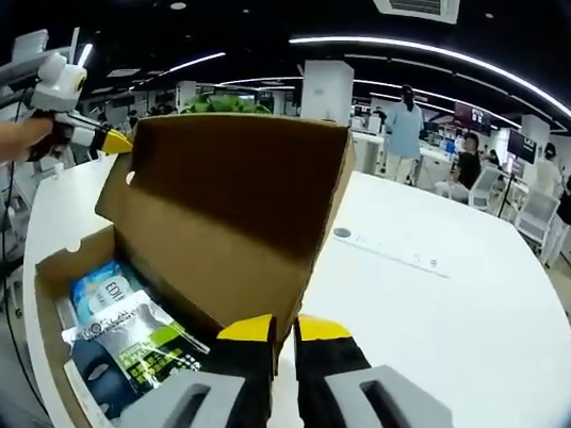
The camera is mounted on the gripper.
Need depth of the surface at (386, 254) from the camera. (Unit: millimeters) 404
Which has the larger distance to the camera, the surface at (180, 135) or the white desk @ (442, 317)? white desk @ (442, 317)
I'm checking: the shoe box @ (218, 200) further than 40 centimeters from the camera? no
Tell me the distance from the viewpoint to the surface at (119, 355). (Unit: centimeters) 12.3
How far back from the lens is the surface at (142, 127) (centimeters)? 25.1
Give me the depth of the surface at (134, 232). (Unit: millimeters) 229
